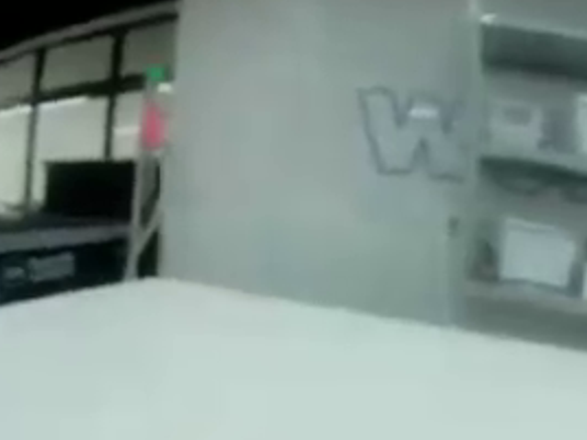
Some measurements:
From the lens, the spot at pixel (12,66) is about 3.76 m away.
A straight line from the spot at pixel (428,191) to the spot at pixel (95,79) would be 2.74 m long.
Looking through the camera, the spot at pixel (428,191) is about 2.38 m away.
Of the spot at pixel (95,79) and the spot at pixel (430,44), the more distant from the viewpoint is the spot at pixel (95,79).
